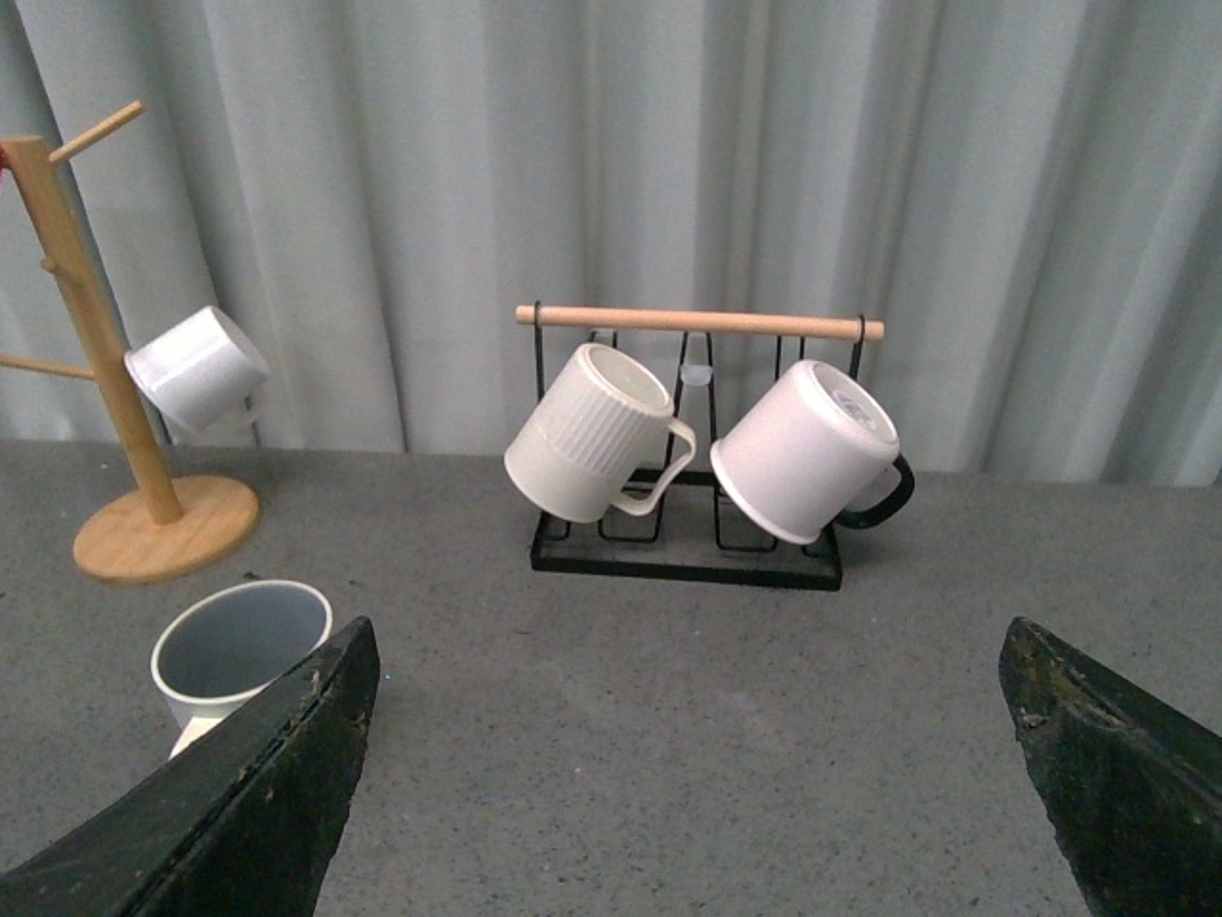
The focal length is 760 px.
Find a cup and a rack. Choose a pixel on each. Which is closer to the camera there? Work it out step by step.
Cup: at (600, 419), depth ≈ 47.1 cm
Rack: at (697, 535), depth ≈ 59.3 cm
Depths: 47.1 < 59.3
Closer to the camera: cup
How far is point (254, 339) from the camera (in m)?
0.66
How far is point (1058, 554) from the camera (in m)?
0.58
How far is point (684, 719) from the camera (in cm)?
44.0
